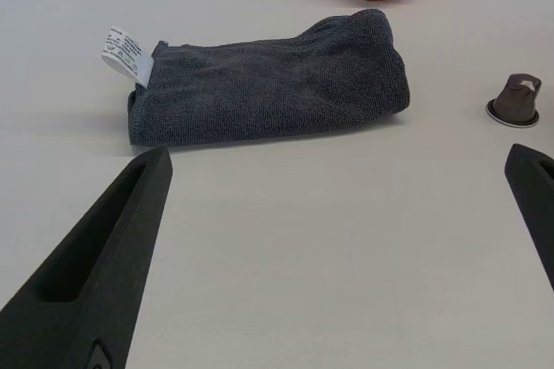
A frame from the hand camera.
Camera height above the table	7.0 in.
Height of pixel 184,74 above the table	1.2 in.
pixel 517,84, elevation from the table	1.0 in.
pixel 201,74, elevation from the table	1.2 in.
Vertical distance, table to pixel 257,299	0.0 in.
